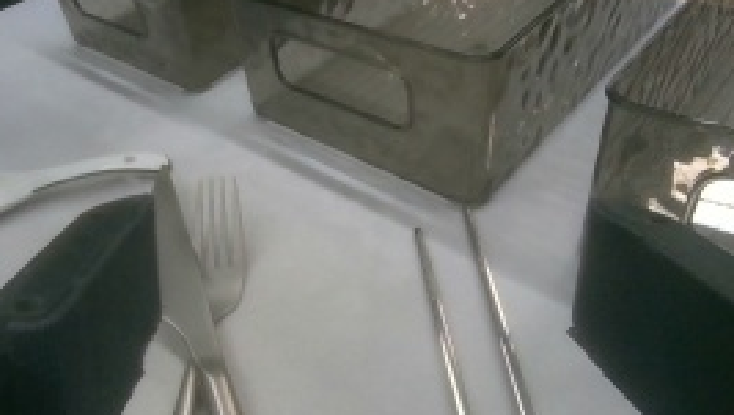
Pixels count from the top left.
how far away is the spot at pixel (663, 163) from the camera in this shot
Use cm.
Answer:
About 19.8cm
From the camera's point of view, which is nearer: the spot at pixel (6, 191) or the spot at pixel (114, 64)?
Answer:
The spot at pixel (6, 191)
Range to the spot at pixel (103, 26) in cm?
Answer:
About 38.4cm
